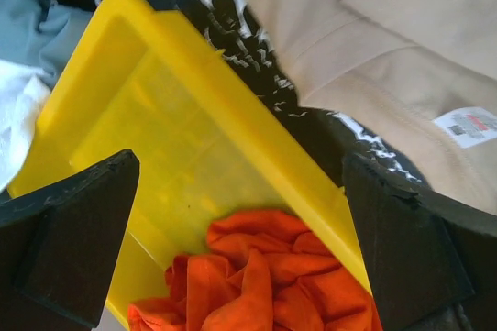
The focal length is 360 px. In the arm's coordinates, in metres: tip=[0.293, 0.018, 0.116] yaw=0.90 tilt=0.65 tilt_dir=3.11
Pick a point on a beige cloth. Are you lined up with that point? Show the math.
Beige cloth: at (393, 1)
Going straight down, the gripper lands at: (301, 101)
Offset right in the image ~ 0.046 m
Offset up in the image ~ 0.062 m
Image right, in the arm's axes = (cos(yaw), sin(yaw)) = (cos(0.90), sin(0.90)) = (0.622, 0.783)
Image up, in the arm's axes = (-sin(yaw), cos(yaw)) = (-0.783, 0.622)
Move = offset right * image right + offset up * image up = 0.046 * (0.622, 0.783) + 0.062 * (-0.783, 0.622) = (-0.020, 0.075) m
Goal = tip + move = (0.293, 0.018) + (-0.020, 0.075) = (0.273, 0.093) m
Length of the move = sqrt((-0.020)**2 + 0.075**2) = 0.078 m
Lined up (within 0.02 m)? 0.078 >= 0.02, so no
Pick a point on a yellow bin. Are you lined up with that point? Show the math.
Yellow bin: at (145, 88)
Going straight down, the gripper lands at: (301, 101)
Offset right in the image ~ -0.135 m
Offset up in the image ~ -0.012 m (as if seen from straight overhead; perspective puts the point's pixel above the landing spot)
Image right, in the arm's axes = (cos(yaw), sin(yaw)) = (cos(0.90), sin(0.90)) = (0.622, 0.783)
Image up, in the arm's axes = (-sin(yaw), cos(yaw)) = (-0.783, 0.622)
Move = offset right * image right + offset up * image up = -0.135 * (0.622, 0.783) + (-0.012) * (-0.783, 0.622) = (-0.075, -0.113) m
Goal = tip + move = (0.293, 0.018) + (-0.075, -0.113) = (0.218, -0.095) m
Length of the move = sqrt((-0.075)**2 + (-0.113)**2) = 0.136 m
Lined up (within 0.02 m)? 0.136 >= 0.02, so no
